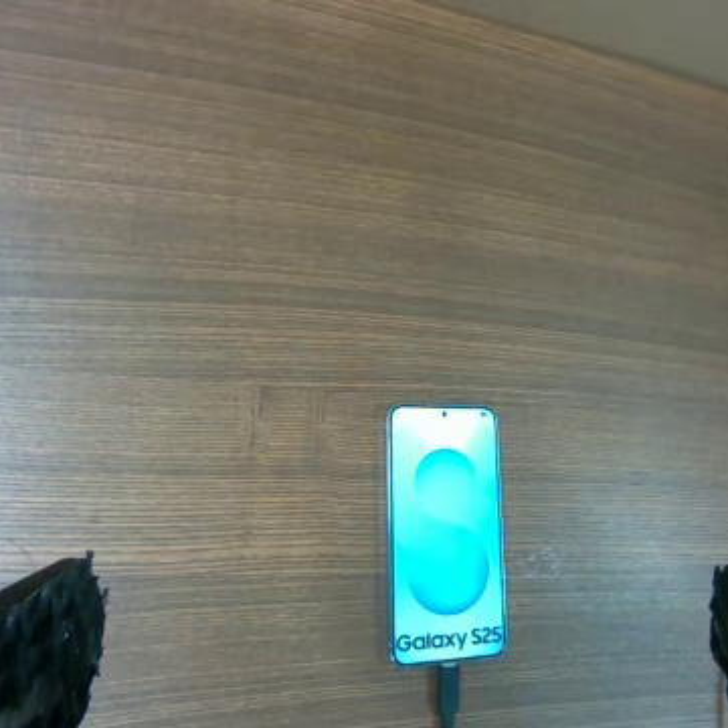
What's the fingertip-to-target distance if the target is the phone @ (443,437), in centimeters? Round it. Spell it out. thirty centimetres
